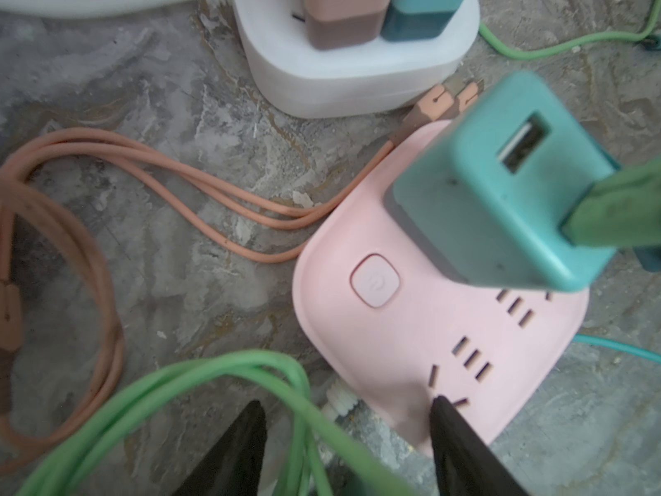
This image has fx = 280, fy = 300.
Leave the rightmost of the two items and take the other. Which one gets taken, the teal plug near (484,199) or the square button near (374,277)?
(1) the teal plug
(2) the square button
(2)
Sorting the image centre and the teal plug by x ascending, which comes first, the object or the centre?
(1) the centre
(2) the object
(1)
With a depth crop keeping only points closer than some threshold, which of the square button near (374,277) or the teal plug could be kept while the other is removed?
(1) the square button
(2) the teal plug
(2)
